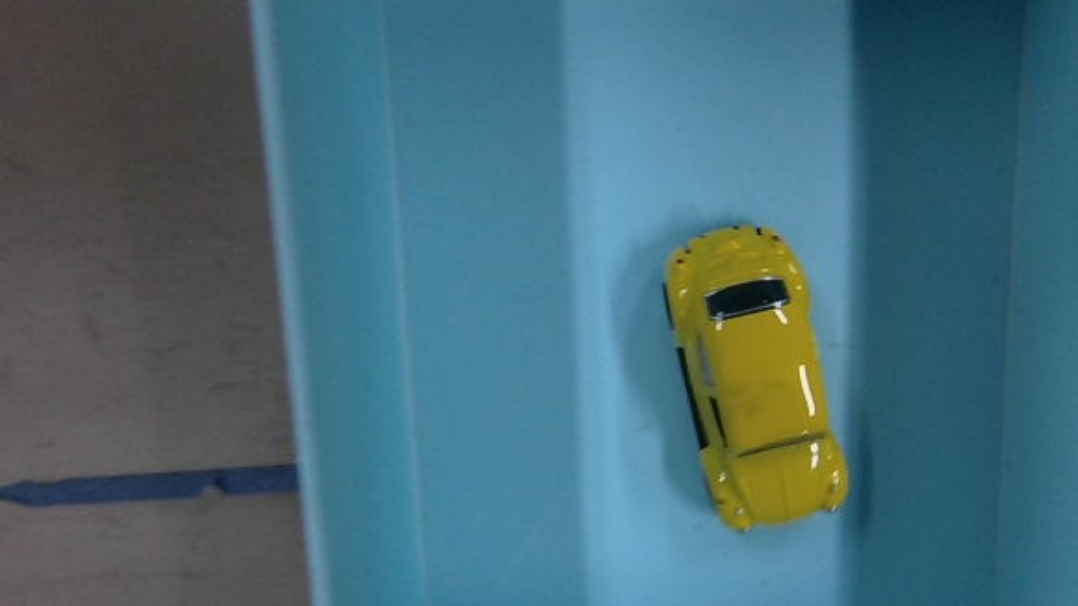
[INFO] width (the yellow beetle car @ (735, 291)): 4.4 centimeters
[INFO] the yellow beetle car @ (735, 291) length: 10.0 centimeters
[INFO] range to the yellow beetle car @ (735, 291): 27.1 centimeters
